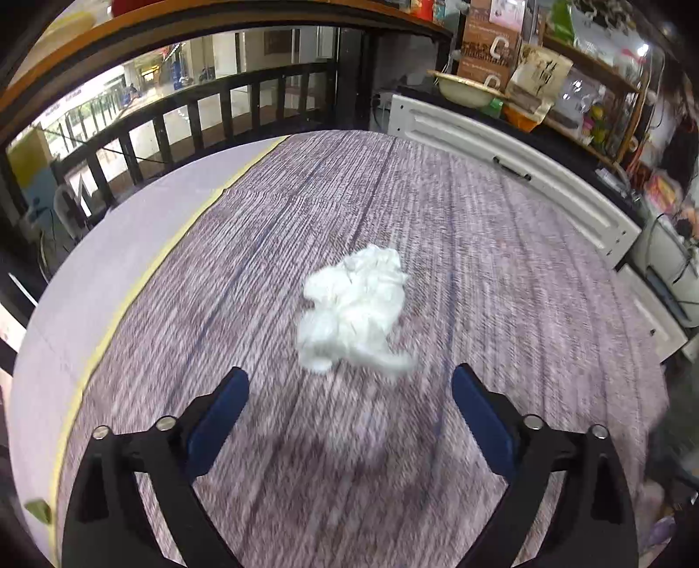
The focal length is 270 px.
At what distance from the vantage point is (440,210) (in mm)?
260

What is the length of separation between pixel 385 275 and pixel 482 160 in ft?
2.066

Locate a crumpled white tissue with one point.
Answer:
[356,311]

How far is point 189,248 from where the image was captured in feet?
0.686

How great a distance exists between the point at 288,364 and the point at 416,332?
3.35 inches

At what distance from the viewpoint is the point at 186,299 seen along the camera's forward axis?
7.01 inches

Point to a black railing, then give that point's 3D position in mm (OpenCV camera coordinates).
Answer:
(196, 113), at (-576, -675, 715)

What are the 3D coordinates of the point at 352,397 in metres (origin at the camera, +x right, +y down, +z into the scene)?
(0.001, 0.060, 0.146)

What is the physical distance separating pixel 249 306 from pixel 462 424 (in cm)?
16.0

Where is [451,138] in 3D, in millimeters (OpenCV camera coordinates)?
(274, -421, 604)

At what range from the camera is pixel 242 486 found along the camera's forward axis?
0.359 ft

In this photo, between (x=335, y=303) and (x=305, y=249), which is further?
(x=305, y=249)

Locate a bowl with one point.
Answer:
[465,88]

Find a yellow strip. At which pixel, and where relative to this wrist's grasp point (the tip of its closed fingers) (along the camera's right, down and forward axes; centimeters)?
[144,280], offset (-18.1, -4.6, 5.5)

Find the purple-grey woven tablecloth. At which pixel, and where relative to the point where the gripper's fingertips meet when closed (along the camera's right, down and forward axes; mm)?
(502, 244), offset (153, -85, 106)

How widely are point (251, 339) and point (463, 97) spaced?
2.407 ft

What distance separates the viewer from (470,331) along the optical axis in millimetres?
176

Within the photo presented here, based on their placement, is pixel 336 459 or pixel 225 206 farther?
pixel 225 206

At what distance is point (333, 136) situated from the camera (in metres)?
0.366

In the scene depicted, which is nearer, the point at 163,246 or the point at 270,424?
the point at 270,424

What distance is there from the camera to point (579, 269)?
0.229 meters

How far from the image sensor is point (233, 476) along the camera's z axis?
11.2 cm
